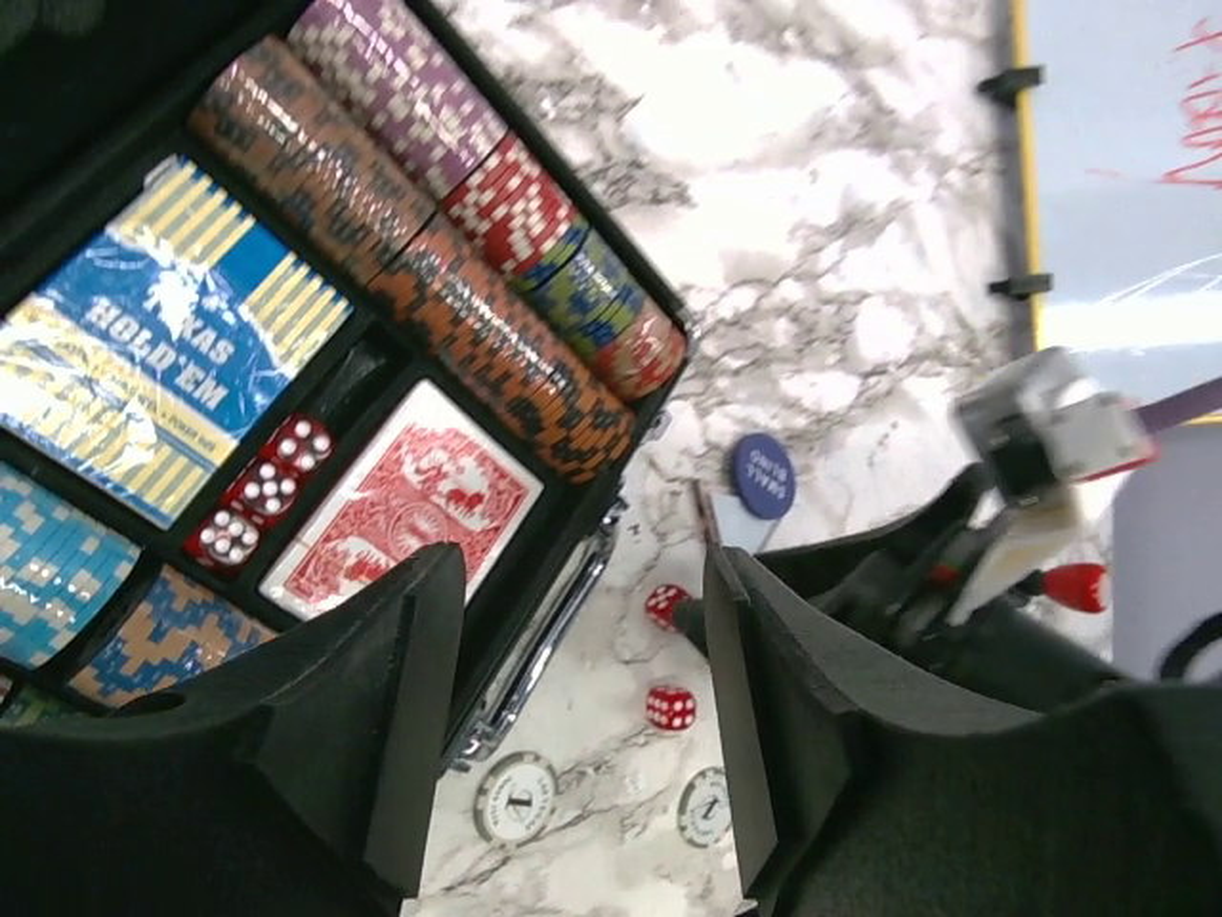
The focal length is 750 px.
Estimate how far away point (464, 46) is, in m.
0.268
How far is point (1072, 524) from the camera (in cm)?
20.7
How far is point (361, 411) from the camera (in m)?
0.264
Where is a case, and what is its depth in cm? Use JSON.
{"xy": [96, 106], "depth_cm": 19.8}
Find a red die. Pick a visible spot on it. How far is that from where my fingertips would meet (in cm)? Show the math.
Where the fingertips would meet: at (583, 562), depth ≈ 14.9 cm
Red die: at (669, 705), depth ≈ 35.4 cm
Forward = object depth − fingertip depth = 35.4 − 14.9 = 20.5 cm
Right of the fingertips ≈ 3.1 cm
Down from the fingertips ≈ 9.4 cm
Total distance = √(forward² + right² + down²) = √(20.5² + 3.1² + 9.4²) = 22.8 cm
